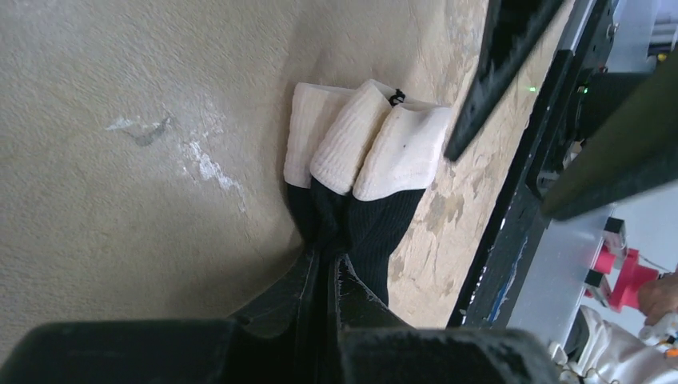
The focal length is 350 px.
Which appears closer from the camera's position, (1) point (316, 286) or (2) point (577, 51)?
(1) point (316, 286)

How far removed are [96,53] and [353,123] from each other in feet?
0.24

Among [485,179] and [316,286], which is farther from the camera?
[485,179]

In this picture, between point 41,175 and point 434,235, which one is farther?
point 434,235

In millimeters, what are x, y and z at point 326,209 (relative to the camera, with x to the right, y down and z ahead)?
(-6, 6, 130)

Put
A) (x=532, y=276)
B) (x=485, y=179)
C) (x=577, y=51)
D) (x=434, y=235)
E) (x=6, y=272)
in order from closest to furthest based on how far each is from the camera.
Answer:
(x=6, y=272) → (x=434, y=235) → (x=485, y=179) → (x=577, y=51) → (x=532, y=276)

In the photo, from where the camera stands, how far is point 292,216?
0.462 ft

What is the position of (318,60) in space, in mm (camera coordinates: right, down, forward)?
(-10, -51, 131)

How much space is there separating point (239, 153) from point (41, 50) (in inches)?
2.18

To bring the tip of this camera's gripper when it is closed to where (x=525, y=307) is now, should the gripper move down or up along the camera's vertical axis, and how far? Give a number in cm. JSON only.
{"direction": "down", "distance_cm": 11.2}

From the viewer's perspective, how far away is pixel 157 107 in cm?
9.7

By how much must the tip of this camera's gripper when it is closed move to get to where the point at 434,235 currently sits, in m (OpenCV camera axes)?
(0.068, 0.003, 0.080)

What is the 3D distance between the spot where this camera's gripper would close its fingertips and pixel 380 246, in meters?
0.02

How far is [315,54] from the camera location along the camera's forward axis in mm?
130

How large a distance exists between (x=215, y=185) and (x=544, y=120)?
307mm

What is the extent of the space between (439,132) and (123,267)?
0.381ft

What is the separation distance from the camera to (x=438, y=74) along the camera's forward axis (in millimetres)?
188

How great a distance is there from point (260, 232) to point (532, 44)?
0.341ft

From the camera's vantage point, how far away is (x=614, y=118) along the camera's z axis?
9.7cm

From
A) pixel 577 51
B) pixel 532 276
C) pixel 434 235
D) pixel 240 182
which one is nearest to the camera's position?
pixel 240 182

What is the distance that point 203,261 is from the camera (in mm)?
118

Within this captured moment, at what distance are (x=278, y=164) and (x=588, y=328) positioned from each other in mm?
1043

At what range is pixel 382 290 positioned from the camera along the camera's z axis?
170 millimetres

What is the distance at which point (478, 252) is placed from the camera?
29.6cm

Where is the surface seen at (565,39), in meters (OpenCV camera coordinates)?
(0.208, -0.144, 0.320)

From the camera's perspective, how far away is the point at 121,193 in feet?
0.32

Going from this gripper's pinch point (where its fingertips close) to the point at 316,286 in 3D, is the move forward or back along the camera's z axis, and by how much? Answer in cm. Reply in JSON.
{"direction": "back", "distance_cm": 5.2}
